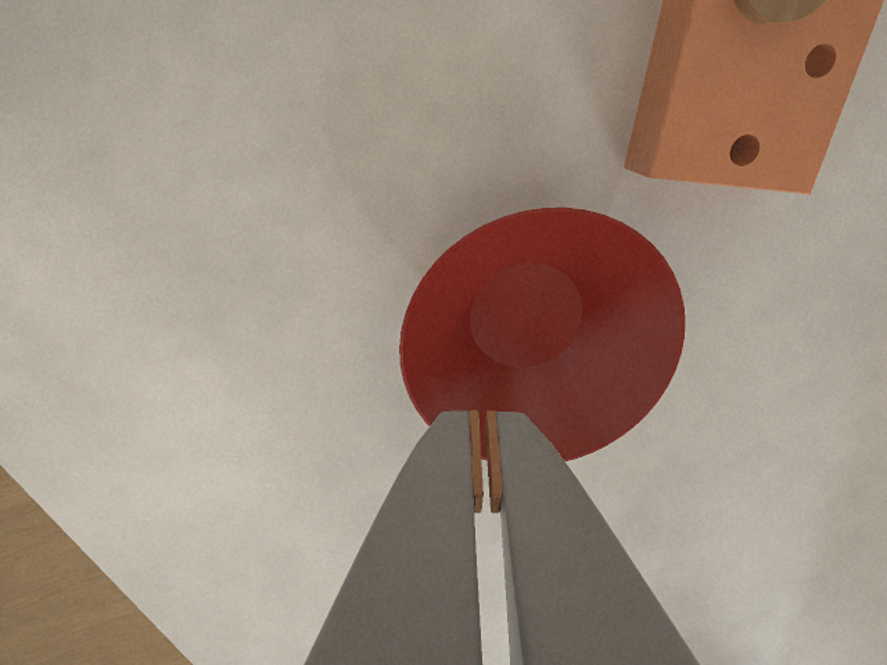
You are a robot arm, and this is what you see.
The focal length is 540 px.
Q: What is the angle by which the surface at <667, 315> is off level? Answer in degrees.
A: 52°
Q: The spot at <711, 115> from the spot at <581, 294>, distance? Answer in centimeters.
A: 6.6 cm
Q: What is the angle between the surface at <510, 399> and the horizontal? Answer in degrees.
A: 47°
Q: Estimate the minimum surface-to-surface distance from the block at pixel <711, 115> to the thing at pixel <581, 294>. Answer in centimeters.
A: 1.8 cm
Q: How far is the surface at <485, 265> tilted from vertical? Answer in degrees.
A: 43°
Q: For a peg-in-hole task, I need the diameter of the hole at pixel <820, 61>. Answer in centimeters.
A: 0.8 cm
